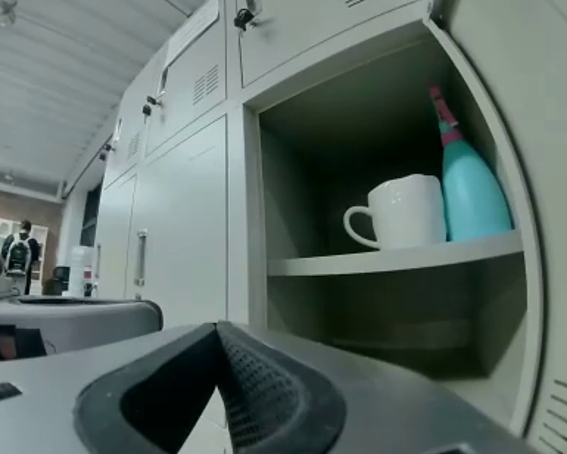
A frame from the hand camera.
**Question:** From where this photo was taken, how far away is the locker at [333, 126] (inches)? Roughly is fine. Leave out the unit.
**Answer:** 14

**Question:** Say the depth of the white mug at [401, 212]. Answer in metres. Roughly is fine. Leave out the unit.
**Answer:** 0.28

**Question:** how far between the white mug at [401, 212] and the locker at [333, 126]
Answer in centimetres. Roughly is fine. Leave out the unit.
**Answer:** 17

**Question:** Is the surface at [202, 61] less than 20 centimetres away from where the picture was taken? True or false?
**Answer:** false

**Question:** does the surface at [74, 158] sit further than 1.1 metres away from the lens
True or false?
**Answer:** true

